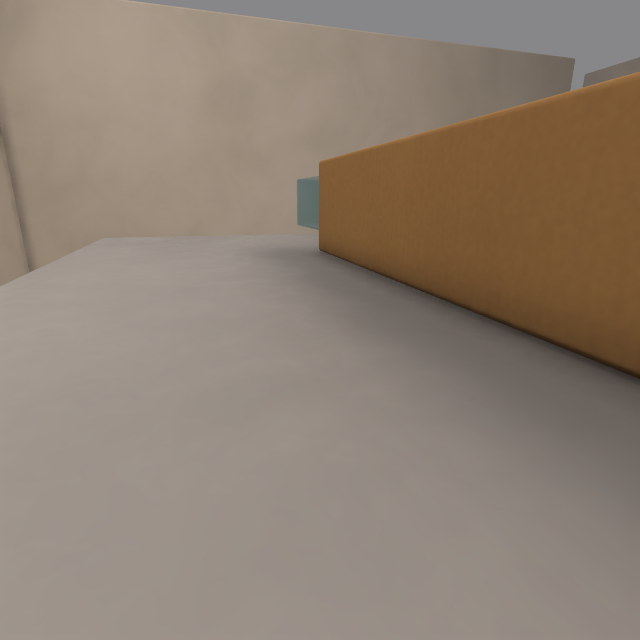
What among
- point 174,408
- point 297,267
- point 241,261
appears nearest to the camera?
point 174,408

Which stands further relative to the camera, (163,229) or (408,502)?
(163,229)

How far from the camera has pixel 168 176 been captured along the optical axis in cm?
191.7

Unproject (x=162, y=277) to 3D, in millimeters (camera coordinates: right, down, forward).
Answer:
(-195, -53, 508)

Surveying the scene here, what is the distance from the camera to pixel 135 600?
10.1 centimetres

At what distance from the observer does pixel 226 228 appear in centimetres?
205.7

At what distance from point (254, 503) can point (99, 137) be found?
2.098 metres

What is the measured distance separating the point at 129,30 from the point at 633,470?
222.3cm

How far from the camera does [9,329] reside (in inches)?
12.05

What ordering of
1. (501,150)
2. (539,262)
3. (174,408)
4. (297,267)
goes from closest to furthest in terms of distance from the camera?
(174,408), (539,262), (501,150), (297,267)

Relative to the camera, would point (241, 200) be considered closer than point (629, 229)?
No

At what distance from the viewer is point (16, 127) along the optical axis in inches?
67.03

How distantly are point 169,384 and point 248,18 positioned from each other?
2146mm

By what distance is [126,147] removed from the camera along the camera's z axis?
1.836m

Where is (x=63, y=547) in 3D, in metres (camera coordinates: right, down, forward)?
(-0.073, 0.064, 0.116)

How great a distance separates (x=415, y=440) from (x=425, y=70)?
243.5 cm

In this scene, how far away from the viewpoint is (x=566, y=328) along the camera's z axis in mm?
264

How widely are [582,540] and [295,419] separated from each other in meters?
0.110

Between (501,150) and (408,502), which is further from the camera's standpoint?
(501,150)

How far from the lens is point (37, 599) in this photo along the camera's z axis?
101 mm

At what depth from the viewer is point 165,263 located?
61.6cm

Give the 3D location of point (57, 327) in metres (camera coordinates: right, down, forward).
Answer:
(-0.199, 0.006, 0.311)

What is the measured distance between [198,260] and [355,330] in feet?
1.366
